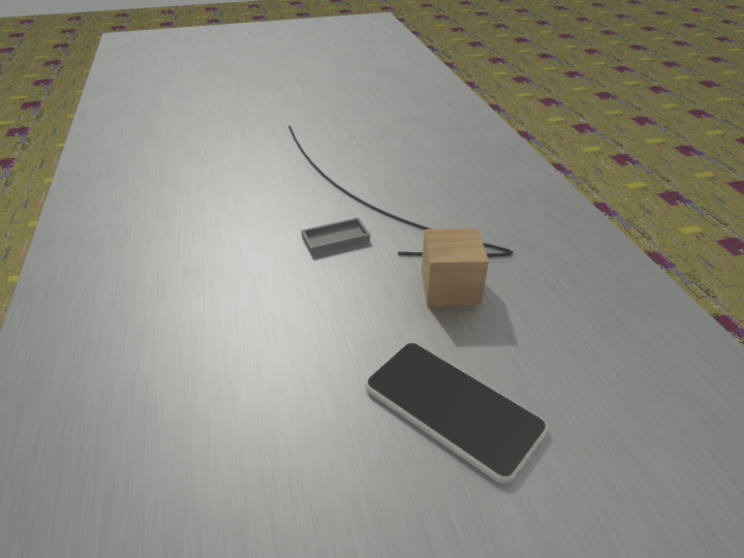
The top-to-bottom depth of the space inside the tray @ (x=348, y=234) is 0.008 meters.
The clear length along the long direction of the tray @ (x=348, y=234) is 0.069 meters.
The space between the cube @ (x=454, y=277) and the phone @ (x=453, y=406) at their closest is 0.062 meters.
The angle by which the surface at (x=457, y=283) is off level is 90 deg.
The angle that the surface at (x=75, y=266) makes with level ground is 0 deg.
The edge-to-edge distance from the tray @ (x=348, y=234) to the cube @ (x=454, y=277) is 0.081 meters.
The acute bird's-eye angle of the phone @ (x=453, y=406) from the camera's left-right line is 41 deg.
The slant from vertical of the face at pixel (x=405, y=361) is 90 deg.
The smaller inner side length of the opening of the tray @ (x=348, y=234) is 0.033 meters.
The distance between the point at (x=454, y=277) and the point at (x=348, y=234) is 0.172 meters.
